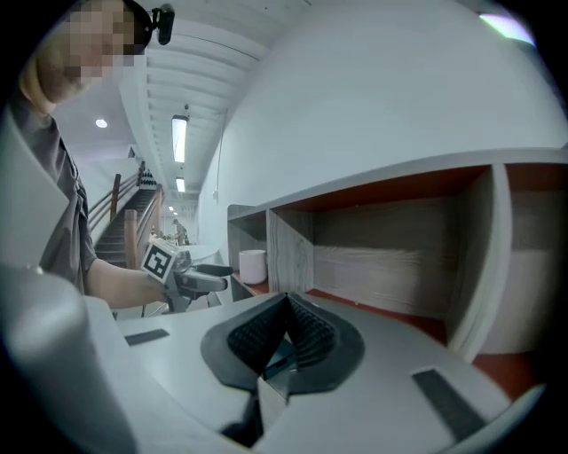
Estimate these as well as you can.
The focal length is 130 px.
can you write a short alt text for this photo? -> a fisheye view from a gripper facing a wooden shelf unit against a white wall, with a person standing on the left and stairs behind.
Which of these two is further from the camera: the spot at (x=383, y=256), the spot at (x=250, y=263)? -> the spot at (x=250, y=263)
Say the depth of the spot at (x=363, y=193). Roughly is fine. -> around 168 millimeters
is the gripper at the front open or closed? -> closed, or very nearly
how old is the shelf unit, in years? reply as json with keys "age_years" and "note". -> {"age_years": null, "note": "can't tell the shelf unit's age from a photo"}
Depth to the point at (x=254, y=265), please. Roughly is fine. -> around 382 millimeters
